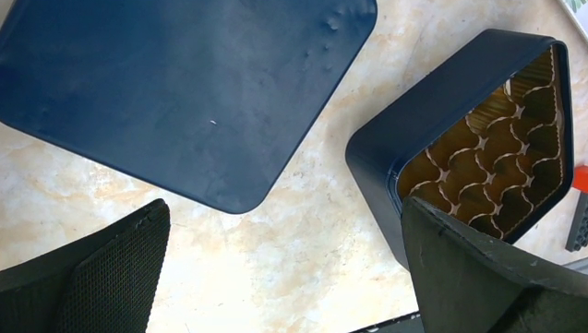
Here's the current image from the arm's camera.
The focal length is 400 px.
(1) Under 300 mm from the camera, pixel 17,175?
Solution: yes
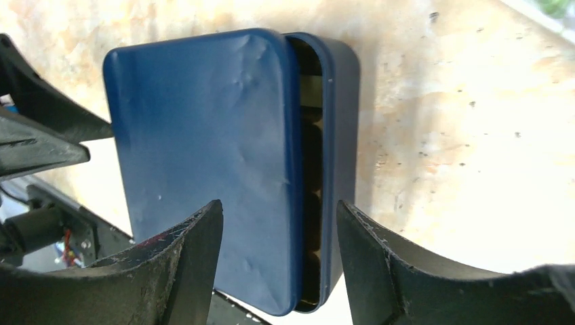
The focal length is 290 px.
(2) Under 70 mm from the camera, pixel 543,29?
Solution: no
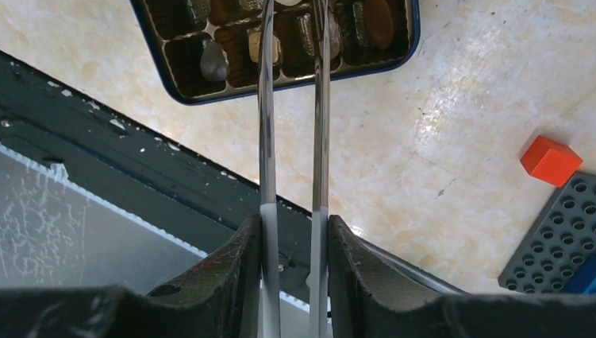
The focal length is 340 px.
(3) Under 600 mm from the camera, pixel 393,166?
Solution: yes
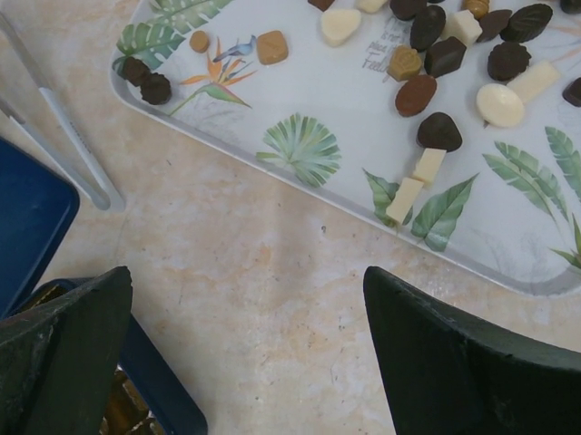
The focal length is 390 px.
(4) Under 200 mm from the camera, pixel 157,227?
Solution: no
